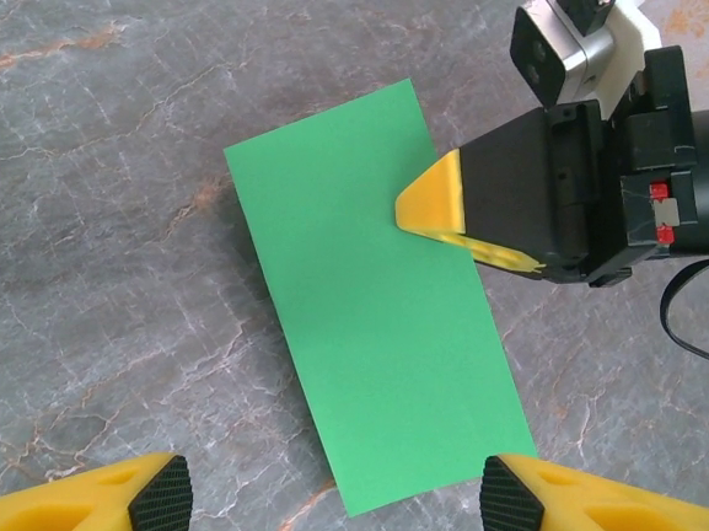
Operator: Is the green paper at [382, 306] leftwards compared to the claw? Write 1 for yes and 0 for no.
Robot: 0
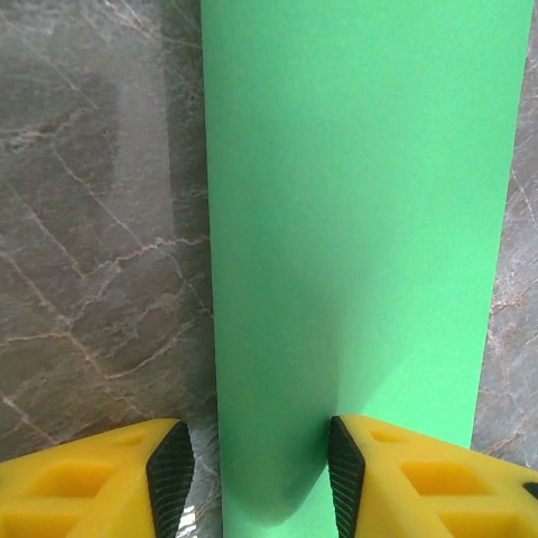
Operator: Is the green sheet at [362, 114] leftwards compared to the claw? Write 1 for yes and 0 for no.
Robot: 0
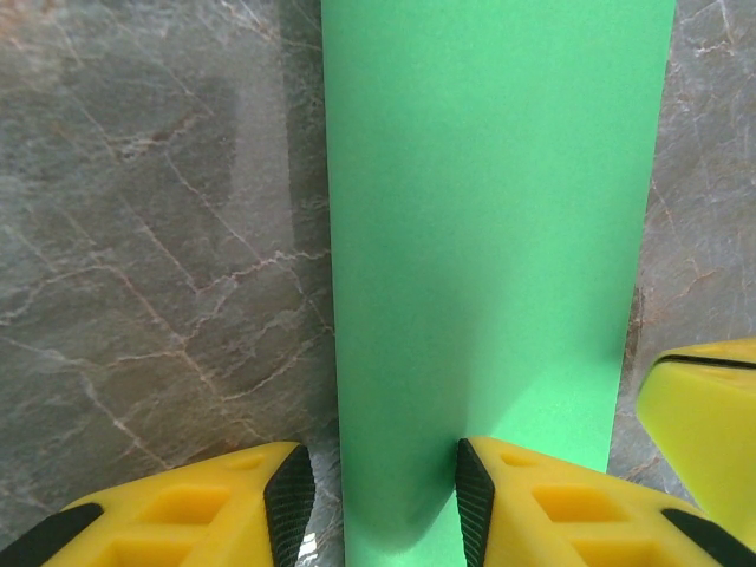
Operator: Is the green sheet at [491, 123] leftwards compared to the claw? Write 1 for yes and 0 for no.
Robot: 0
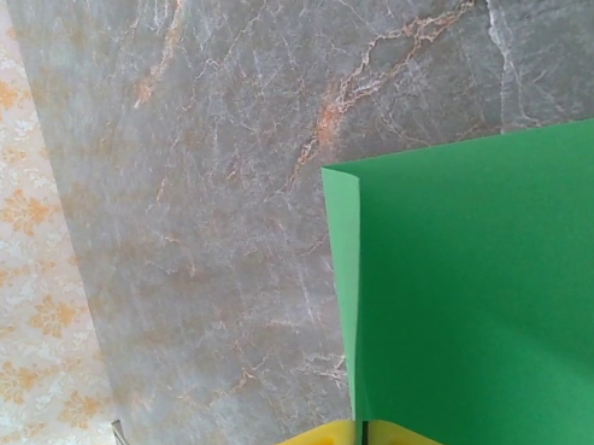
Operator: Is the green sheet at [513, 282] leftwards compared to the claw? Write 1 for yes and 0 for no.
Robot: 0
